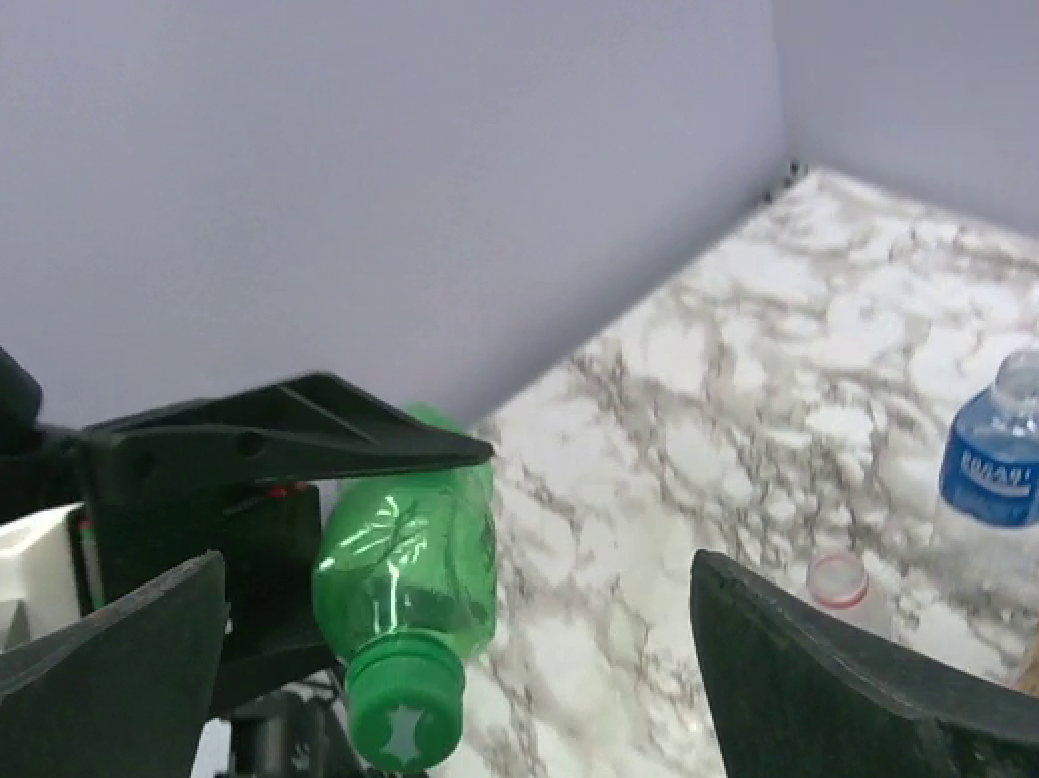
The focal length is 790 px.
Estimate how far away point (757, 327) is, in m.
0.769
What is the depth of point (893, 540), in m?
0.596
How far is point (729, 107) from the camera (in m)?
0.822
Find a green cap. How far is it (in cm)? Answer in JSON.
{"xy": [406, 680], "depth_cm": 19.6}
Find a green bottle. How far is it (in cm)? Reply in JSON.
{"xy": [406, 566], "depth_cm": 22.8}
